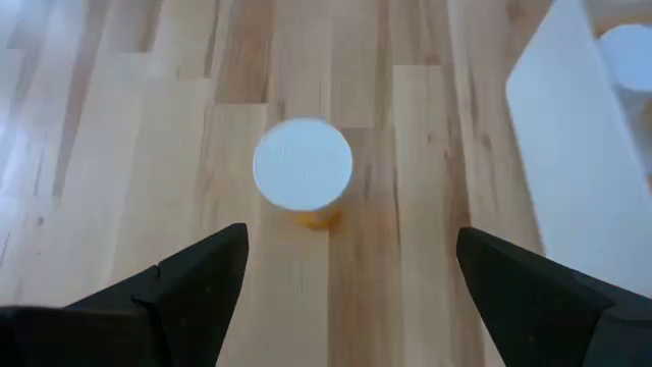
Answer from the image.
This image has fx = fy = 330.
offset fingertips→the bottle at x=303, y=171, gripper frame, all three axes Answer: The fingertips need to go 2.2cm to the left, 1.1cm up and 4.4cm forward.
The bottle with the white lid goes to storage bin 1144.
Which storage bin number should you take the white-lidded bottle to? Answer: Bin 1144
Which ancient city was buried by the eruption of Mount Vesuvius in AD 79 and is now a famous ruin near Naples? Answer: Pompeii was buried by the eruption of Mount Vesuvius in AD 79.
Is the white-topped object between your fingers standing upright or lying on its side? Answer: Standing upright
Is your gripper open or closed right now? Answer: Open
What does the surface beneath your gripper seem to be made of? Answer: Wood
